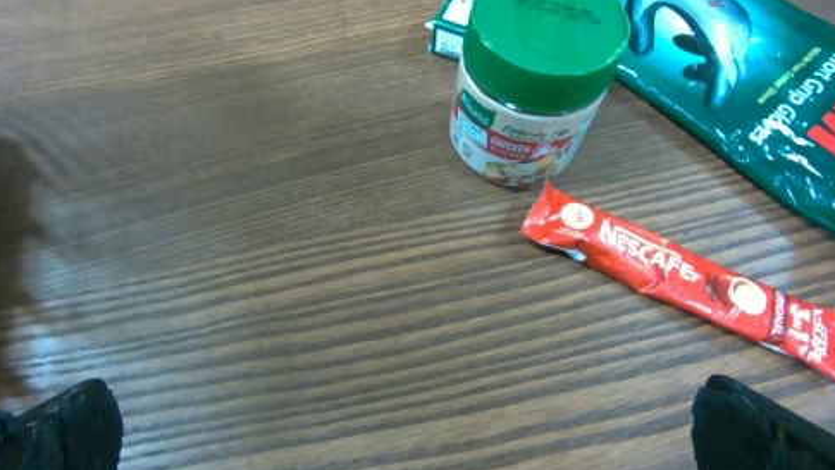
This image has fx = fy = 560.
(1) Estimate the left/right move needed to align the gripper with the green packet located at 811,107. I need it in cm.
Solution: right: 21.6
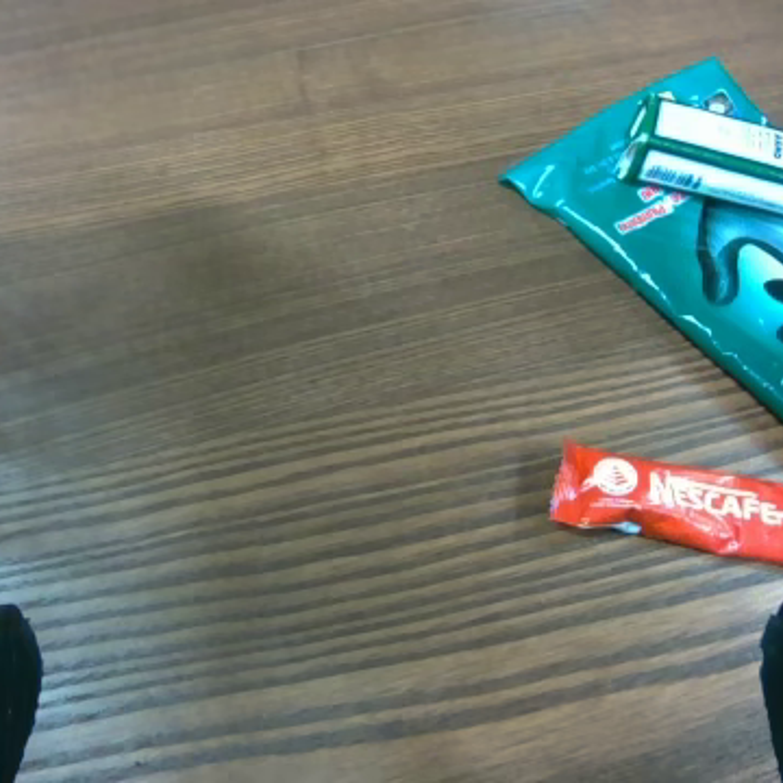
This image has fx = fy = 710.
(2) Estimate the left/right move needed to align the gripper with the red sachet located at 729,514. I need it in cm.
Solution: right: 11.4
